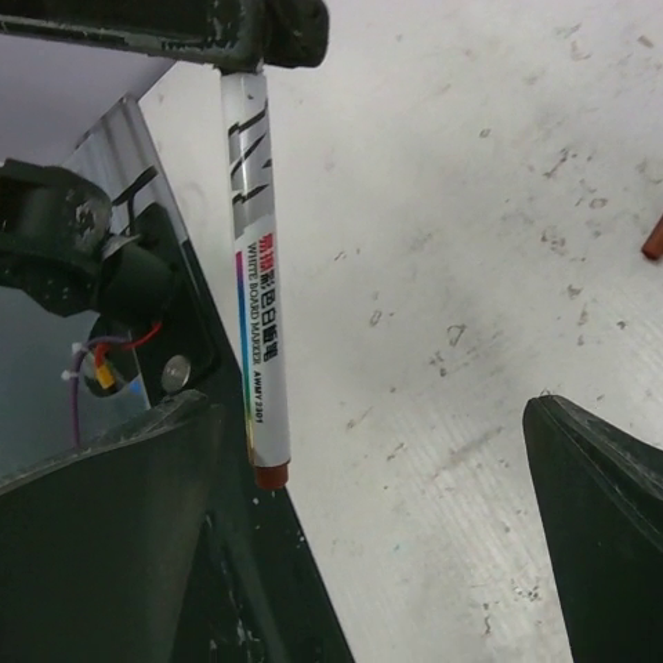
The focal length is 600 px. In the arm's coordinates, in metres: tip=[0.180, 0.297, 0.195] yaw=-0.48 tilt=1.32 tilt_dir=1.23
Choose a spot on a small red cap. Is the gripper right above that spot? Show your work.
Small red cap: pixel (271, 475)
Where the gripper would land: (561, 498)
Error right in the picture ~ -0.024 m
Error up in the picture ~ -0.016 m (as if seen from straight overhead; perspective puts the point's pixel above the landing spot)
Picture right, in the arm's axes = (cos(yaw), sin(yaw)) = (cos(-0.48), sin(-0.48)) = (0.887, -0.462)
Picture up, in the arm's axes = (-sin(yaw), cos(yaw)) = (0.462, 0.887)
Move = error right * picture right + error up * picture up = -0.024 * (0.887, -0.462) + (-0.016) * (0.462, 0.887) = (-0.029, -0.003) m
New position = tip + move = (0.180, 0.297) + (-0.029, -0.003) = (0.151, 0.294) m
Length of the move = sqrt((-0.029)**2 + (-0.003)**2) = 0.029 m
Lined up (within 0.02 m)? 0.029 >= 0.02, so no
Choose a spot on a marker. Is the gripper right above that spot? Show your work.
Marker: pixel (242, 86)
Where the gripper would land: (561, 498)
Error right in the picture ~ 0.003 m
Error up in the picture ~ 0.052 m
Picture right, in the arm's axes = (cos(yaw), sin(yaw)) = (cos(-0.48), sin(-0.48)) = (0.887, -0.462)
Picture up, in the arm's axes = (-sin(yaw), cos(yaw)) = (0.462, 0.887)
Move = error right * picture right + error up * picture up = 0.003 * (0.887, -0.462) + 0.052 * (0.462, 0.887) = (0.027, 0.045) m
New position = tip + move = (0.180, 0.297) + (0.027, 0.045) = (0.207, 0.342) m
Length of the move = sqrt(0.027**2 + 0.045**2) = 0.052 m
Lined up (within 0.02 m)? 0.052 >= 0.02, so no
